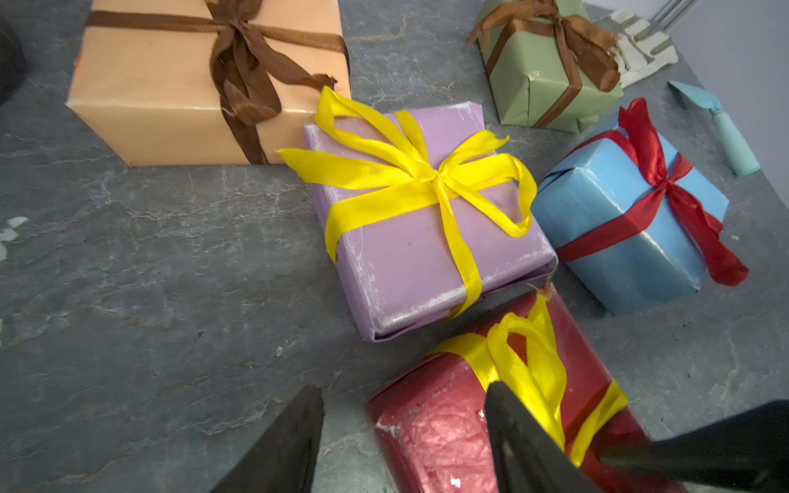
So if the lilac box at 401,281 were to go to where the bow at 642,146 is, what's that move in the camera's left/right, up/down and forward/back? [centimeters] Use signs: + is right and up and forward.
(21.4, 10.0, 9.0)
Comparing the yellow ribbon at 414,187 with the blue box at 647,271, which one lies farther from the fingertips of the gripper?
blue box
